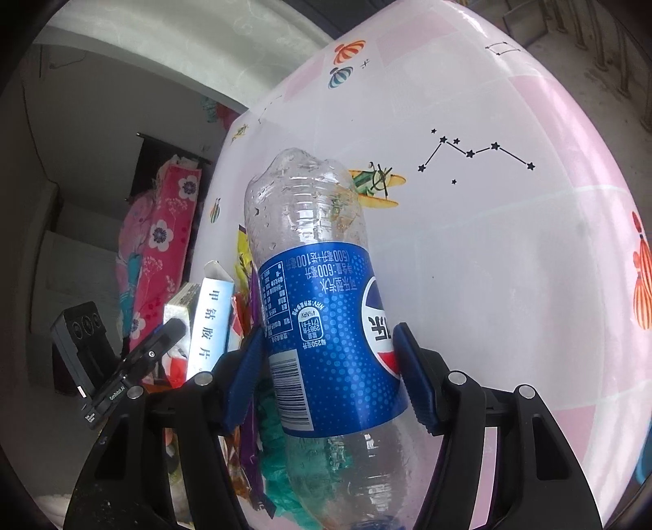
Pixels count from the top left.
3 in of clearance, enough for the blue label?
Yes
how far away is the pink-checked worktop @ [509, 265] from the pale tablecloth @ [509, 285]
0.4 in
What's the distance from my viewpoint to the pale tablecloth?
4.0 in
